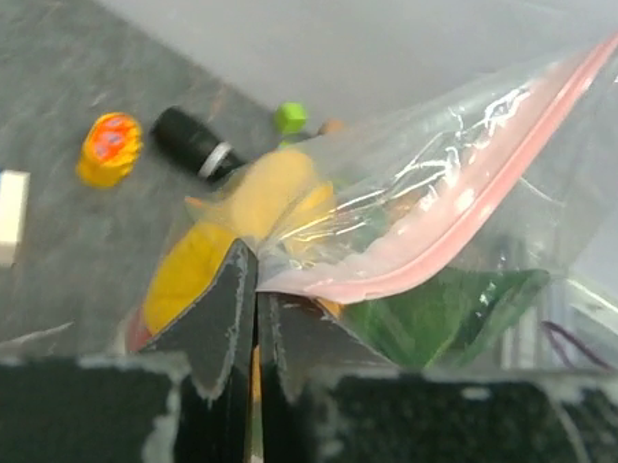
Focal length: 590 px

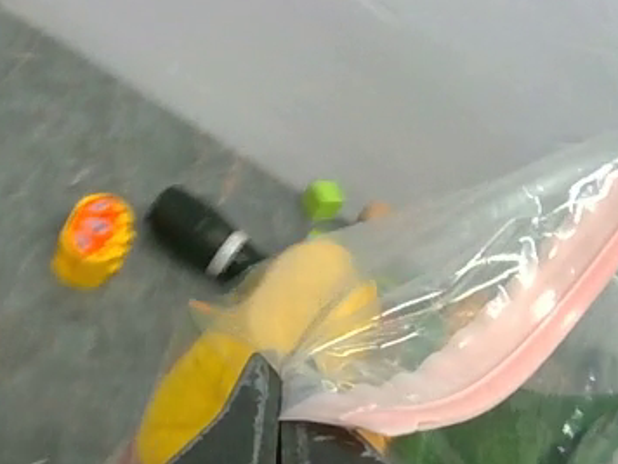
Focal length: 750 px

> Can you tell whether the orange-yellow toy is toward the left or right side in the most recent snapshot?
left
